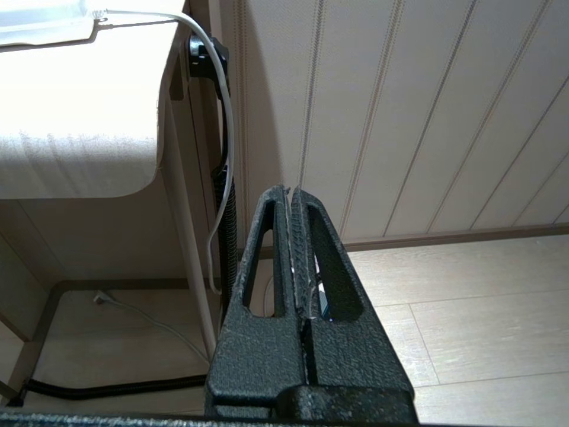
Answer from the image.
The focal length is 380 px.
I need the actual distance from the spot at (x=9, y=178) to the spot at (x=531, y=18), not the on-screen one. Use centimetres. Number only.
71.7
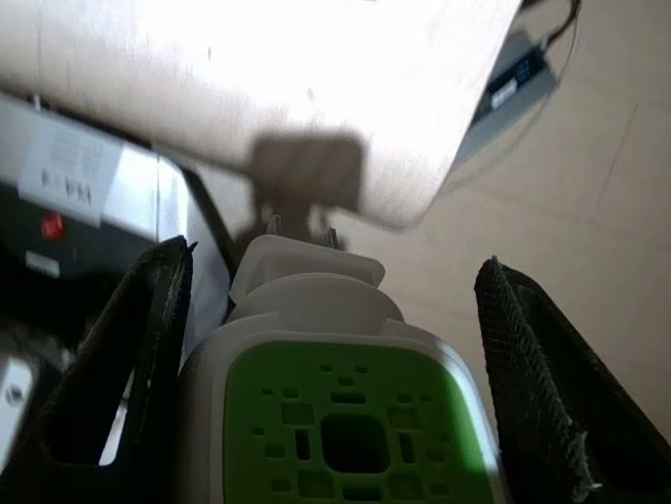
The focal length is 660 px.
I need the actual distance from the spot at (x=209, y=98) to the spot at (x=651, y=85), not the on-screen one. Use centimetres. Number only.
96.4
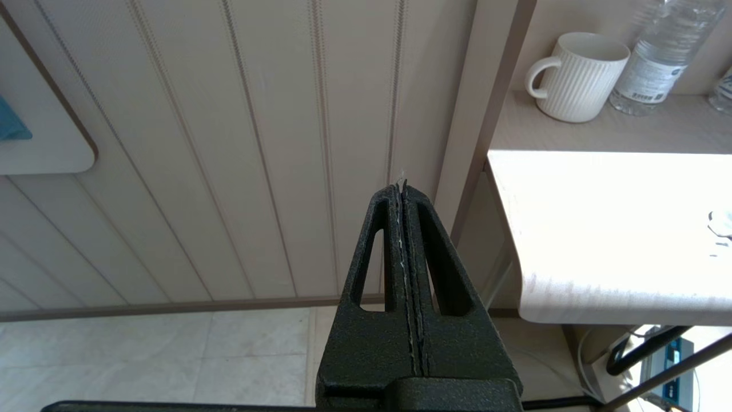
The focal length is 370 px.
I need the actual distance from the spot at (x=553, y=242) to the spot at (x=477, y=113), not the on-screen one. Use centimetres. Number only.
18.7
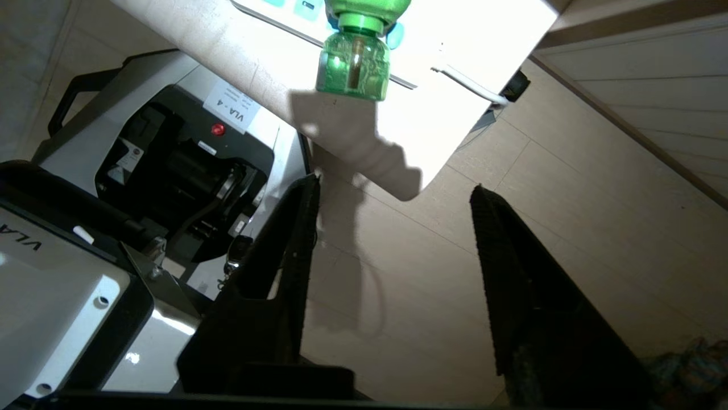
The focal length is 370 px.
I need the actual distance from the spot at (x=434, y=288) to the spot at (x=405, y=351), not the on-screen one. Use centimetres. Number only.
25.7
